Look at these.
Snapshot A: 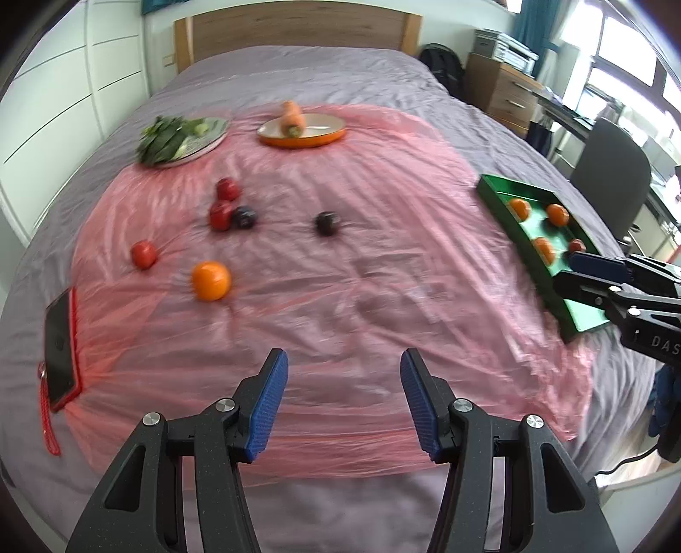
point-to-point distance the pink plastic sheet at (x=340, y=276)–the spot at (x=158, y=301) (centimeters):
18.6
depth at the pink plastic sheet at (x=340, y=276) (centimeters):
24.8
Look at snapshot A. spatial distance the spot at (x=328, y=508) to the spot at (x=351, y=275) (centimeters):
20.4
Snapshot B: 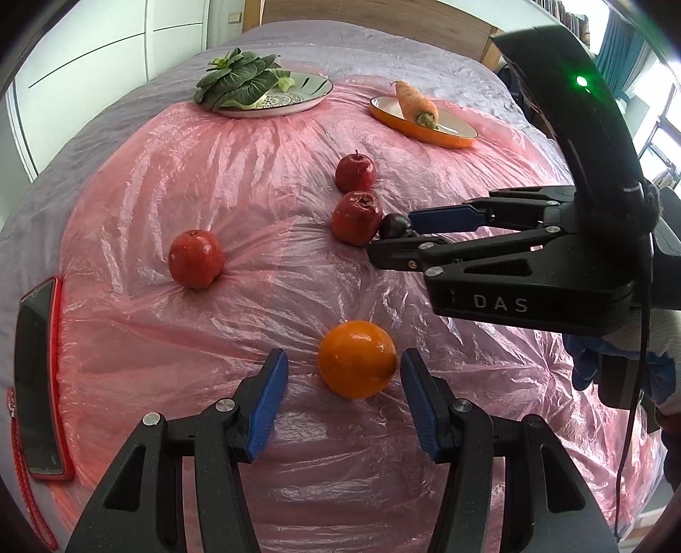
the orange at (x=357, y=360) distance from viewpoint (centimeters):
10.7
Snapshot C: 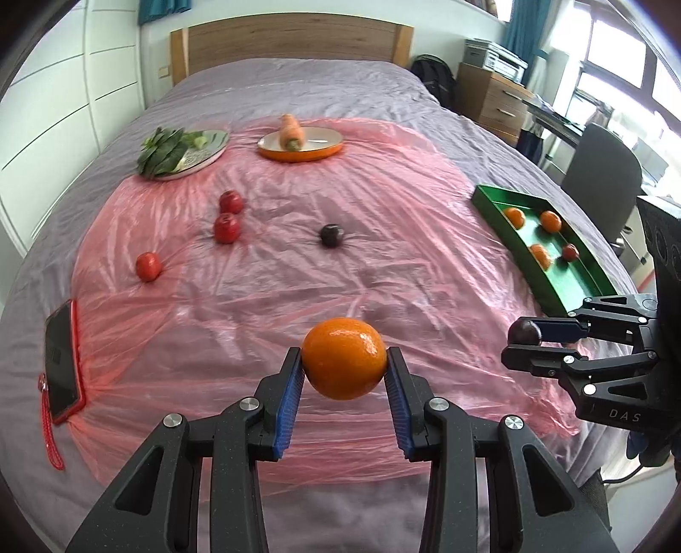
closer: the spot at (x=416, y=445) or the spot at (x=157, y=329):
spot at (x=416, y=445)
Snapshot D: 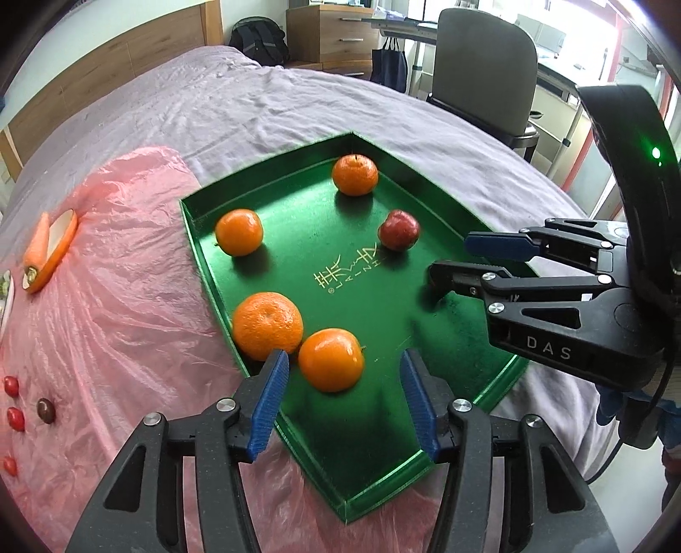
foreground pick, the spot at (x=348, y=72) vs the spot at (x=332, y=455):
spot at (x=332, y=455)
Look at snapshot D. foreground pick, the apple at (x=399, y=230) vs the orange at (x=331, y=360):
orange
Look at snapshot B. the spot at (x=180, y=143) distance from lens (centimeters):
18.1
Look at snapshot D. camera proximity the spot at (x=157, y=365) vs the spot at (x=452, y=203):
spot at (x=157, y=365)
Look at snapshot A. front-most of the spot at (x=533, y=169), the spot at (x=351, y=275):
spot at (x=351, y=275)
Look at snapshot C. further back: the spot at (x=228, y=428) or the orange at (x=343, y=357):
orange at (x=343, y=357)
